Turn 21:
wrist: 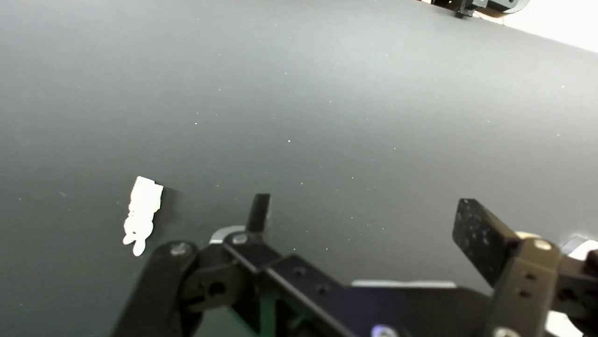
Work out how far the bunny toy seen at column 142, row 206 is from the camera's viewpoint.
43.6 centimeters

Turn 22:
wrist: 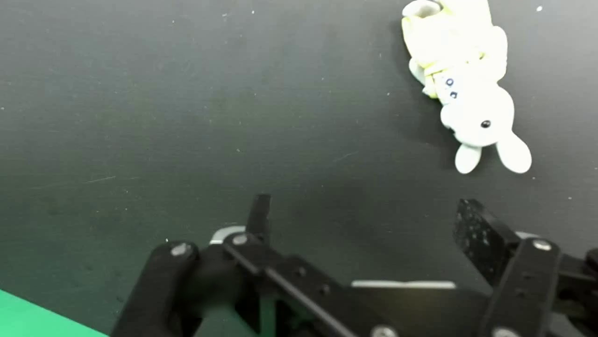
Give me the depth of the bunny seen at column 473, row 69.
16.3 centimeters

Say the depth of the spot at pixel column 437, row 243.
22.5 centimeters

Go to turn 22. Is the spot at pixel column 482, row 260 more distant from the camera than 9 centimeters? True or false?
True

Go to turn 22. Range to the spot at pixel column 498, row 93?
16.4 centimeters

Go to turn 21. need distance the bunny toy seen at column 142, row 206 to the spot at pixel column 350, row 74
31.7 centimeters

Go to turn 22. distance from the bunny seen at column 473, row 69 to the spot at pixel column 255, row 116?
13.0 centimeters

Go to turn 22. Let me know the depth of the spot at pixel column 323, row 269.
25.1 centimeters

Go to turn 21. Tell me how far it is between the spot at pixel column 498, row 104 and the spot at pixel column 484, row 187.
11.9 centimeters

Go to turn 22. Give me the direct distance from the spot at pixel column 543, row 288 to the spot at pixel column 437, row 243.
14.2 centimeters

